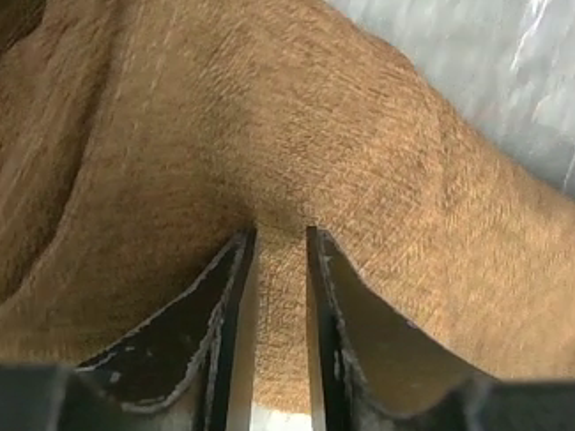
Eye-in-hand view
[INFO] the cloth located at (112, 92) sideways distance from gripper: Left by 2.8 cm.
[INFO] the cloth camera range: 11.8 cm.
